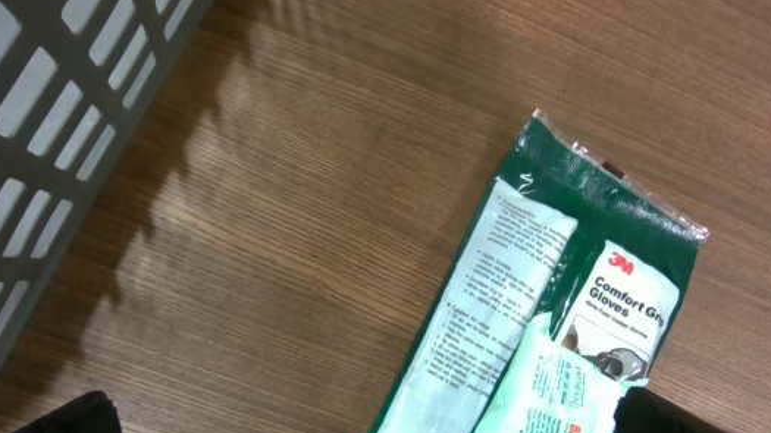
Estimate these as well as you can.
<question>Which way should the gripper drift, left or right, to bump into the grid near x=35, y=62?</question>
<answer>Left.</answer>
<question>Which way should the packet near x=545, y=262 slide to get farther from the centre of the photo, left or right?</question>
<answer>Right.</answer>
<question>Scanning the photo from right to left, which object comes up first: the grid near x=35, y=62 or the packet near x=545, y=262?</question>
<answer>The packet.</answer>
<question>A scanner reads this picture one horizontal line at a time, beginning with the bottom line. Which of the grid near x=35, y=62 or the packet near x=545, y=262 does it reach first?</question>
<answer>The packet.</answer>
<question>Would `dist(the grid near x=35, y=62) < dist(the packet near x=545, y=262)` evaluate to true, with dist measured from the camera?</question>
<answer>Yes.</answer>
